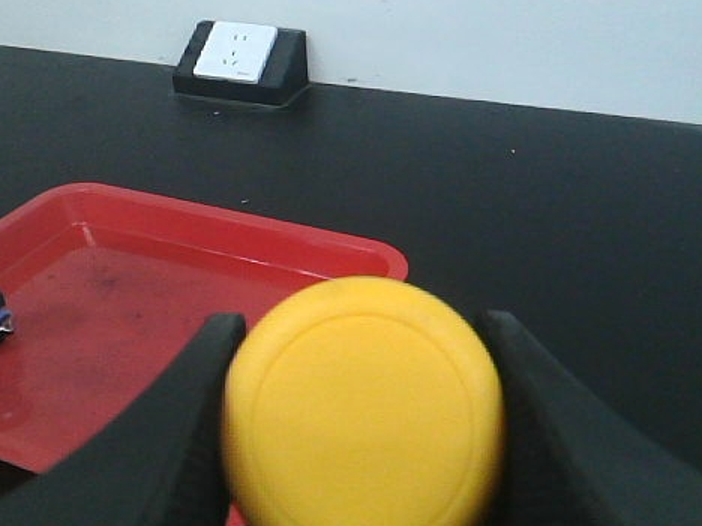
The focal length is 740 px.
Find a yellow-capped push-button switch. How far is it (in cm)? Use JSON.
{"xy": [365, 406], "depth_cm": 9.7}
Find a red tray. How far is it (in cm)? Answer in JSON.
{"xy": [111, 274], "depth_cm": 58.7}
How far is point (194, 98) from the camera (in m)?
0.91
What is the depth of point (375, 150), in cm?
78.2
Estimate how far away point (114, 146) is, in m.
0.80
